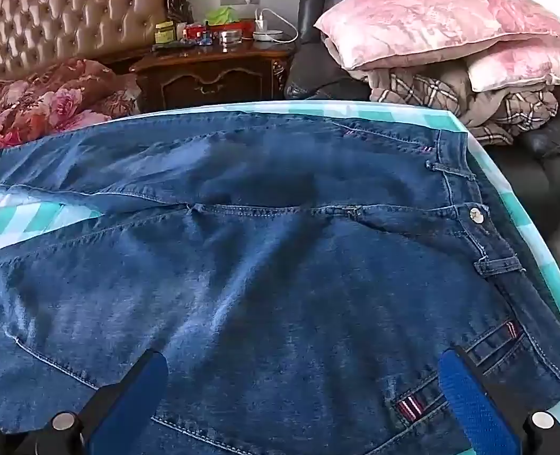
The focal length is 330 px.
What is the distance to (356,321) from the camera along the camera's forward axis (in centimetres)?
21.6

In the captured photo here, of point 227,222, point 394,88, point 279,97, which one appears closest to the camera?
point 227,222

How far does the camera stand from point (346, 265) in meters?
0.25

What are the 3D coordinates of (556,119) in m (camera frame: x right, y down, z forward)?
(0.773, -0.337, 0.646)

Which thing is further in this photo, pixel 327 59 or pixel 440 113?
pixel 327 59

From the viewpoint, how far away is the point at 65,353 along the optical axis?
0.21 metres

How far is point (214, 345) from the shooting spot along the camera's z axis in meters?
0.21

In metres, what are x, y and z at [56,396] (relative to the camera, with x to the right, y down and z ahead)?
(-0.169, 0.118, 0.175)

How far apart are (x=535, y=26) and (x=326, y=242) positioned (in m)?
0.78

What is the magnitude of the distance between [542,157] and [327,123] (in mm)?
730

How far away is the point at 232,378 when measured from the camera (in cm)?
19.1

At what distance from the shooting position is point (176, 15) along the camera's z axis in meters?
1.18

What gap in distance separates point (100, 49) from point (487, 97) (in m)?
1.59

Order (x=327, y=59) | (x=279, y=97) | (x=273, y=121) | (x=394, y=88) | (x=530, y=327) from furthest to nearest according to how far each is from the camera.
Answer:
1. (x=279, y=97)
2. (x=327, y=59)
3. (x=394, y=88)
4. (x=273, y=121)
5. (x=530, y=327)

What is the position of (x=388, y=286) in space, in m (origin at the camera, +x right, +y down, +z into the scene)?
(0.082, 0.044, 0.234)

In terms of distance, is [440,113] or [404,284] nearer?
[404,284]

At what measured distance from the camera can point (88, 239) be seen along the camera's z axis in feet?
1.00

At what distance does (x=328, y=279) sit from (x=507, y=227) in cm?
20.6

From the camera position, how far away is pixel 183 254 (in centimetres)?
27.9

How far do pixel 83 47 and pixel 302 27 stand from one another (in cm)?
105.8

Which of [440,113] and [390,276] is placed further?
[440,113]

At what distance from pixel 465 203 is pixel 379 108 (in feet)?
0.94

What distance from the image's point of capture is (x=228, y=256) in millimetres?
273
